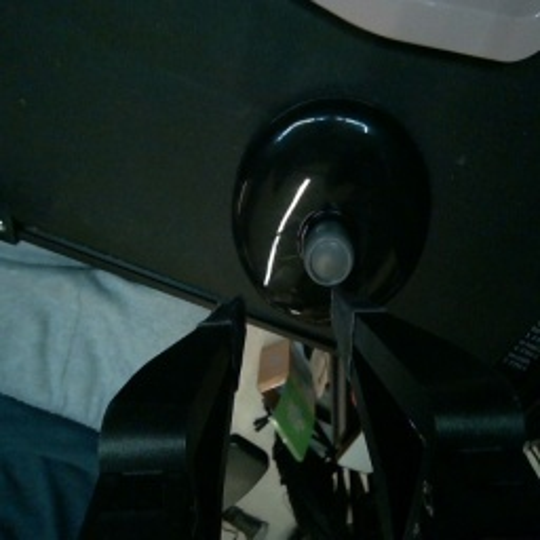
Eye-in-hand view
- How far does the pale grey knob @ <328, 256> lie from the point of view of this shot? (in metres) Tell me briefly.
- Its depth is about 0.184 m.
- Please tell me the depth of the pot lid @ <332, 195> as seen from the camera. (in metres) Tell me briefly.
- About 0.184 m from the camera.
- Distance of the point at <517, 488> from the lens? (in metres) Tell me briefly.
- The point at <517, 488> sits about 0.066 m away.
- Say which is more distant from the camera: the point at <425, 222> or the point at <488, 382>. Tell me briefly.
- I'd go with the point at <425, 222>.
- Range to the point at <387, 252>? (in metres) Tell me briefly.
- Somewhere near 0.199 m.
